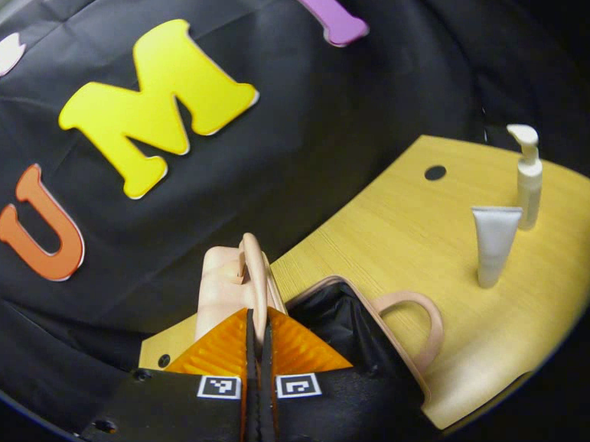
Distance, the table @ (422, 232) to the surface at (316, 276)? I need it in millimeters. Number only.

223

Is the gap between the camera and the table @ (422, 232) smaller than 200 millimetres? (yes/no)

No

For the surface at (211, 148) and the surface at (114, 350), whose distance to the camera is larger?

surface at (114, 350)

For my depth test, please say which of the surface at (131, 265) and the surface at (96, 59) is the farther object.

surface at (131, 265)

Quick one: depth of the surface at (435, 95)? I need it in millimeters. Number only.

483

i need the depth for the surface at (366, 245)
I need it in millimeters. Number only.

458

